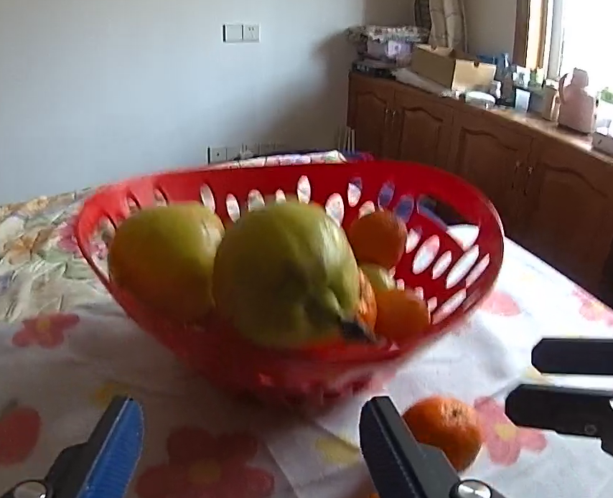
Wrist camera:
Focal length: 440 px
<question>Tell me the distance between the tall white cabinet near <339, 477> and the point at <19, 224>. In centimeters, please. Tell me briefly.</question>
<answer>There isn't a tall white cabinet in this view.</answer>
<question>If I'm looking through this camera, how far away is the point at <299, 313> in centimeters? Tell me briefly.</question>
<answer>Maybe 14.1cm.</answer>
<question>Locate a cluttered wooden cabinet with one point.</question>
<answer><544, 153></answer>
